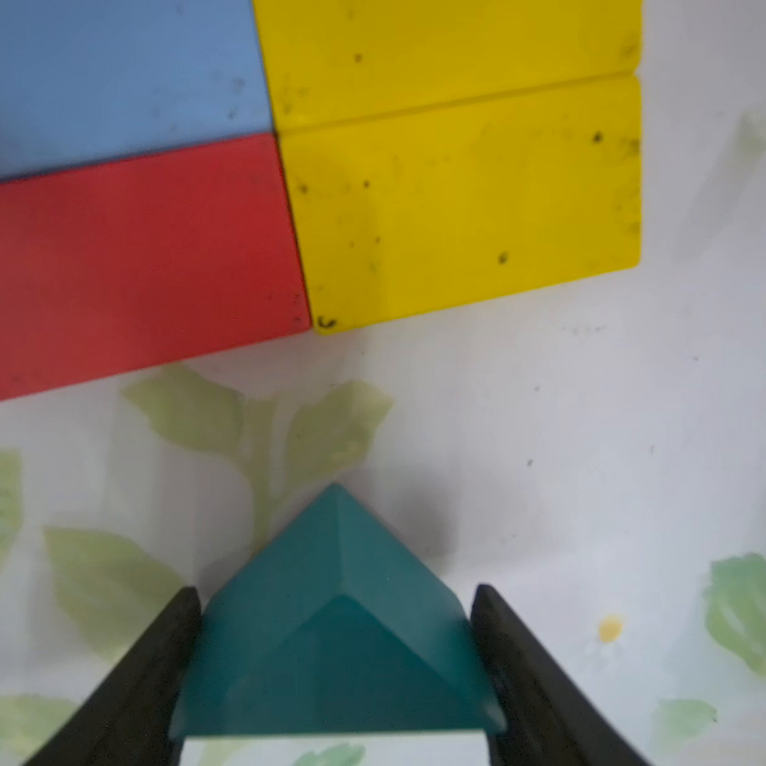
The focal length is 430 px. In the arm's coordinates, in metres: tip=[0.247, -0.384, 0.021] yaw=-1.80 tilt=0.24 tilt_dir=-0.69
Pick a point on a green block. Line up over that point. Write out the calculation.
Green block: pixel (334, 645)
Going straight down, the gripper lands at: (340, 613)
Error right in the picture ≈ -0.004 m
Error up in the picture ≈ 0.016 m, after correcting for the viewing angle (in raw pixels, the point is below the landing spot)
Picture right, in the arm's axes = (cos(yaw), sin(yaw)) = (cos(-1.80), sin(-1.80)) = (-0.227, -0.974)
Picture up, in the arm's axes = (-sin(yaw), cos(yaw)) = (0.974, -0.227)
Move = error right × picture right + error up × picture up = -0.004 × (-0.227, -0.974) + 0.016 × (0.974, -0.227) = (0.016, 0.000) m
Goal = tip + move = (0.247, -0.384) + (0.016, 0.000) = (0.263, -0.384) m
Length of the move = √(0.016² + 0.000²) = 0.016 m
Lined up before moving (within 0.02 m)? 0.016 < 0.02, so yes
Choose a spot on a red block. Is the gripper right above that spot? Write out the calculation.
Red block: pixel (66, 277)
Going straight down, the gripper lands at: (340, 613)
Error right in the picture ≈ -0.044 m
Error up in the picture ≈ 0.069 m
Picture right, in the arm's axes = (cos(yaw), sin(yaw)) = (cos(-1.80), sin(-1.80)) = (-0.227, -0.974)
Picture up, in the arm's axes = (-sin(yaw), cos(yaw)) = (0.974, -0.227)
Move = error right × picture right + error up × picture up = -0.044 × (-0.227, -0.974) + 0.069 × (0.974, -0.227) = (0.077, 0.027) m
Goal = tip + move = (0.247, -0.384) + (0.077, 0.027) = (0.324, -0.357) m
Length of the move = √(0.077² + 0.027²) = 0.082 m
Lined up (within 0.02 m)? 0.082 ≥ 0.02, so no
